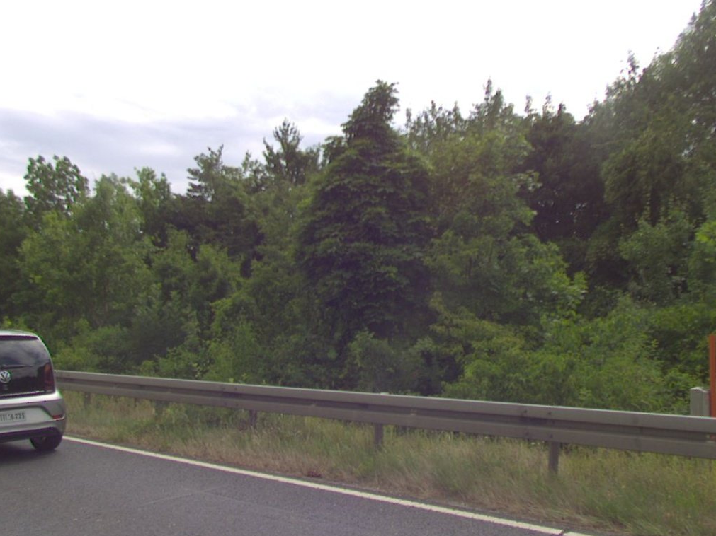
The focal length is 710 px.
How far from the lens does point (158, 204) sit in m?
33.6

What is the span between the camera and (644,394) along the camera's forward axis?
881 cm

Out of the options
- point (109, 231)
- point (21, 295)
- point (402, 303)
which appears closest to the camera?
point (402, 303)

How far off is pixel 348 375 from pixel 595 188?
15904 millimetres

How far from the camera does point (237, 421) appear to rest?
9.09 metres

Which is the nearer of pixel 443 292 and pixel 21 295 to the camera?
pixel 443 292

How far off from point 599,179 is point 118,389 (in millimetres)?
20788

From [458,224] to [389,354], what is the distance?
274cm

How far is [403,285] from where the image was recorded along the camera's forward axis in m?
11.6

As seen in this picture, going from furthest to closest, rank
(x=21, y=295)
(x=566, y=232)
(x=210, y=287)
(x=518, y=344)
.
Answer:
(x=21, y=295) → (x=566, y=232) → (x=210, y=287) → (x=518, y=344)

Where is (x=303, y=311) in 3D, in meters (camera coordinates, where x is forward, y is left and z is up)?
(16.41, 1.28, -1.00)

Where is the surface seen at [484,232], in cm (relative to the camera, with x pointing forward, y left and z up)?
(1242, -217, 58)

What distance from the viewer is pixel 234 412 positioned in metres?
9.27

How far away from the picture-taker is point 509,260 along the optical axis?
12129 mm

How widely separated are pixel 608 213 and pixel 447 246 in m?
16.9

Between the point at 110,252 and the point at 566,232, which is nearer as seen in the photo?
the point at 110,252

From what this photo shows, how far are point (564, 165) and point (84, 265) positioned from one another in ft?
53.4

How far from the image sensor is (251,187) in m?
33.0

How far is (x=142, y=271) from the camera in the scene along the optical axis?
1665cm

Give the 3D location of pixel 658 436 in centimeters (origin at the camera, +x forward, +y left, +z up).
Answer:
(553, -231, -127)

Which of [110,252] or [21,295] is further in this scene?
[21,295]

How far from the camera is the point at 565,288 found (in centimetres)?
1229

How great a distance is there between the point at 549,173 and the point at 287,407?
1925cm
